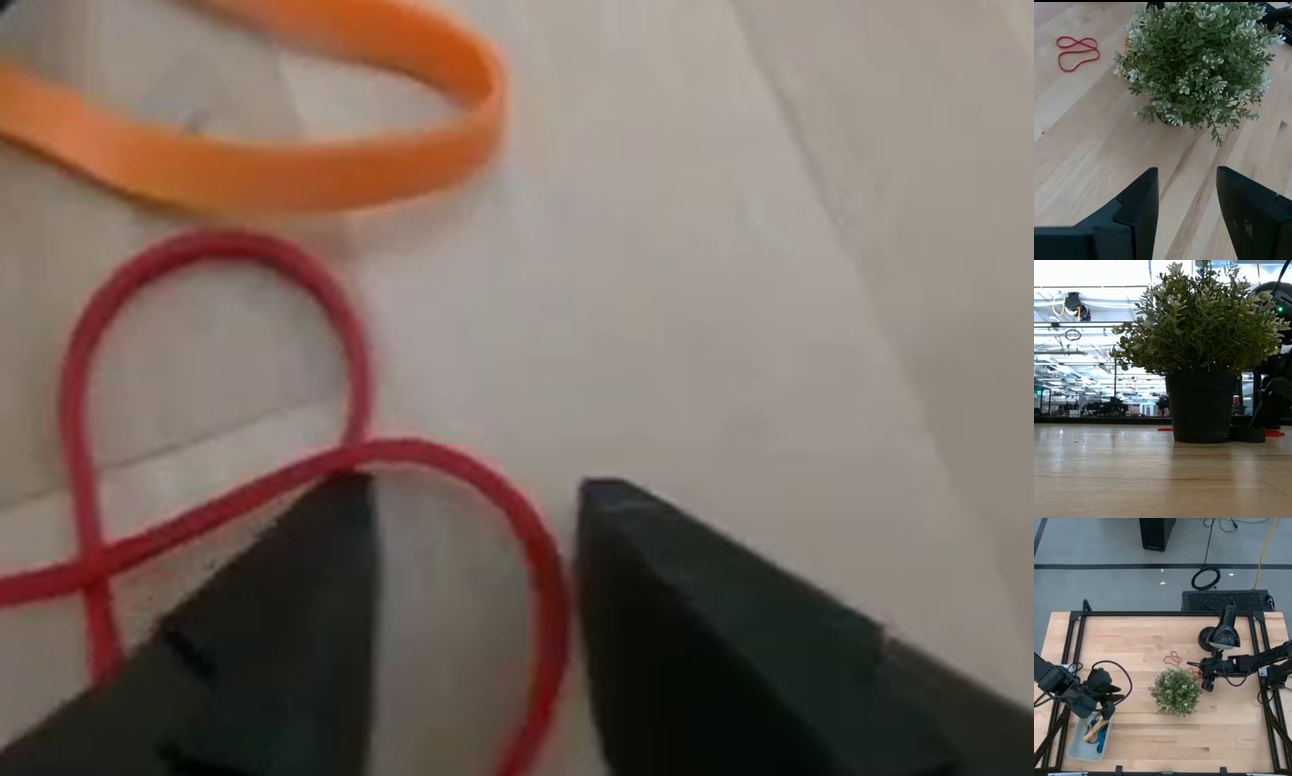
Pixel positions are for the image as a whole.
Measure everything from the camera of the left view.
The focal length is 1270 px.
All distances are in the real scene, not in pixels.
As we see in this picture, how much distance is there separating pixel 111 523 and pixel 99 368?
0.012m

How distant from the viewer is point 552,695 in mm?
98

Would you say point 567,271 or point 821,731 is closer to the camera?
point 821,731

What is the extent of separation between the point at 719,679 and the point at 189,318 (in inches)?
1.90

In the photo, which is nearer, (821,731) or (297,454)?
(821,731)

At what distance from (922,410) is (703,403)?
0.059 ft

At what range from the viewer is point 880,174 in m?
0.111

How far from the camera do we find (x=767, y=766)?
0.235 ft

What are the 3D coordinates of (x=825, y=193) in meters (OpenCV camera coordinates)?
(0.025, -0.017, 0.110)

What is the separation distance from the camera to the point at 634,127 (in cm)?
10.8

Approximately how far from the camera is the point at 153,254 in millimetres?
98

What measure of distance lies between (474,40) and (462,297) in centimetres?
2.2

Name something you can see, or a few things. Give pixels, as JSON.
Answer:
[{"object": "red band", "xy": [224, 481]}]

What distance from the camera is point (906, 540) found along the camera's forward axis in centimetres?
10.5

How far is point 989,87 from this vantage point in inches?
4.53

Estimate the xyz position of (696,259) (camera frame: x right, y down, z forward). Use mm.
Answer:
(14, -11, 107)

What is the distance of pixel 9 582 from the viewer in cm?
9.1
